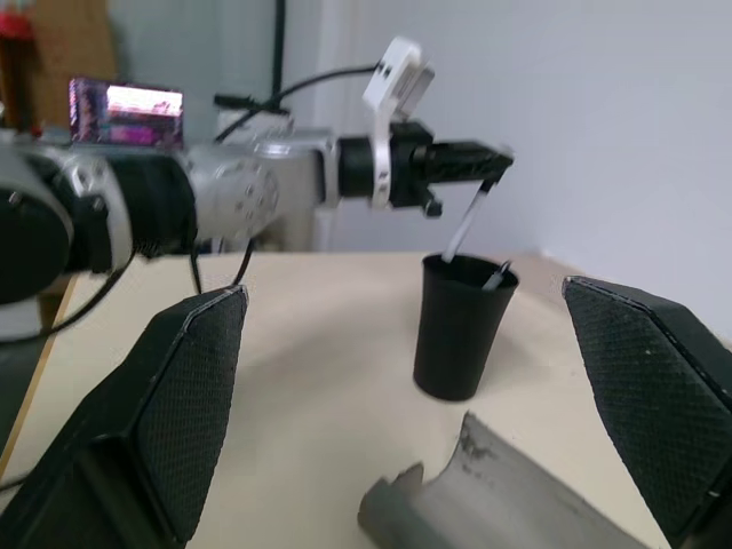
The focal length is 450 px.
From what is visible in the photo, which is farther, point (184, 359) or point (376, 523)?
point (376, 523)

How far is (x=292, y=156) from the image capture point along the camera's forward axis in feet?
1.00

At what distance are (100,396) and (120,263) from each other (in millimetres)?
203

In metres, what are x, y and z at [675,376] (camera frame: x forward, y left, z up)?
(0.066, -0.047, -0.015)

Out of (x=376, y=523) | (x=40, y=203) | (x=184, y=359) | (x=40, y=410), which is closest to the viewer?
(x=184, y=359)

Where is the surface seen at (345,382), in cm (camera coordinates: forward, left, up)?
(39.7, 1.3, -9.6)

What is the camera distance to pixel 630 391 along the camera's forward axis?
77 mm

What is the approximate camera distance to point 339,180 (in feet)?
1.09

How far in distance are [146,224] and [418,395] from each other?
25.9 centimetres

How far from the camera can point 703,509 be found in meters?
0.06

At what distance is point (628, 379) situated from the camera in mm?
78

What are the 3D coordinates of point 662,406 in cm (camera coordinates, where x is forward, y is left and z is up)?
(6.9, -4.7, -2.1)

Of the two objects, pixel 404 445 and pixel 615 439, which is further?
pixel 404 445

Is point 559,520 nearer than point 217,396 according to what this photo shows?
No

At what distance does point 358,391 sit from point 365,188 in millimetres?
172

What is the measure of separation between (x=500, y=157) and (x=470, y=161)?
3.0cm

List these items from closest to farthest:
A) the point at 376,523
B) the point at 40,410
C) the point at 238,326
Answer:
the point at 238,326
the point at 376,523
the point at 40,410

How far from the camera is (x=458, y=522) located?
0.27 m

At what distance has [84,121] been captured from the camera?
1.37 metres

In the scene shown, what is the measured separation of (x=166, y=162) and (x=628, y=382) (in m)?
0.25

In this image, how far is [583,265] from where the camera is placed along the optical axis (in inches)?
29.76

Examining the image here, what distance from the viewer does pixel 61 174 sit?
21.0 cm
